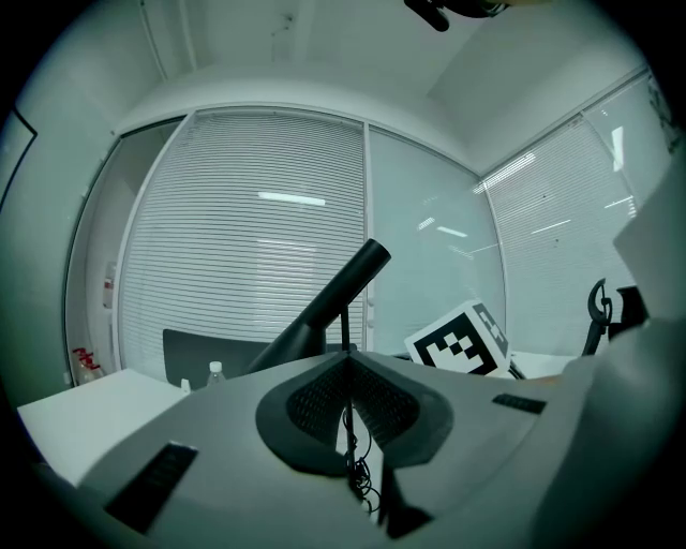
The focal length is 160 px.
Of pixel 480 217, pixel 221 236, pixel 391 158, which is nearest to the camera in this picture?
pixel 221 236

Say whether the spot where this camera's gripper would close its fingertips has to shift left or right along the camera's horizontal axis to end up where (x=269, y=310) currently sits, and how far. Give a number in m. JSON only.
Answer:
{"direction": "left", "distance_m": 0.309}

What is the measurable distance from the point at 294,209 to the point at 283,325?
503mm

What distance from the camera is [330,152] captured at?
2.585 ft

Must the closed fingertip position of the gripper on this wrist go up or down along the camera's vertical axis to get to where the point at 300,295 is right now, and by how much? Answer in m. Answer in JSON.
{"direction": "down", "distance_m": 0.035}

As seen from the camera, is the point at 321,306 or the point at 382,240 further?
the point at 382,240

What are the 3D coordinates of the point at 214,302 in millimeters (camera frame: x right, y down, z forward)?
(-519, 116, 538)

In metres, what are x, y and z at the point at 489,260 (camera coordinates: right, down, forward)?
(1.114, -0.107, 1.009)

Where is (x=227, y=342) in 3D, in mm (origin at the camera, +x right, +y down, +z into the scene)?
(-452, 265, 514)

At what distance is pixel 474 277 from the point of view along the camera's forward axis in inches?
36.65

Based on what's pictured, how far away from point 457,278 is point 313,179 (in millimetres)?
996

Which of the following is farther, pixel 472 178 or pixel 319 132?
pixel 472 178

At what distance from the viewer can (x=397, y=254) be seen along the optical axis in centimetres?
79.5

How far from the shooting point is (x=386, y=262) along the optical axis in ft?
0.77

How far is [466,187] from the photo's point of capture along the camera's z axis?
107.4 centimetres

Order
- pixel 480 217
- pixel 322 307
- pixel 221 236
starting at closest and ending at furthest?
pixel 322 307
pixel 221 236
pixel 480 217

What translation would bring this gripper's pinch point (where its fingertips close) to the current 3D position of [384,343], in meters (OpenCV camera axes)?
(0.174, 0.274, 0.601)

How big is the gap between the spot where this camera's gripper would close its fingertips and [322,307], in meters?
0.12

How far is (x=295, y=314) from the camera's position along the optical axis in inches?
24.64

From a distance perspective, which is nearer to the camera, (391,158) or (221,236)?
(221,236)

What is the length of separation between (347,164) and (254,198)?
53.0cm

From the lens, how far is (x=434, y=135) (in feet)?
3.51

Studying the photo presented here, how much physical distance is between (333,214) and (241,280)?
496 mm

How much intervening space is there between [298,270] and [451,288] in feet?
2.82

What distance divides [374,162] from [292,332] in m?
1.02

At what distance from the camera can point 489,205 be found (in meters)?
1.14

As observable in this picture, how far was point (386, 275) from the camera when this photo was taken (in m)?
0.76
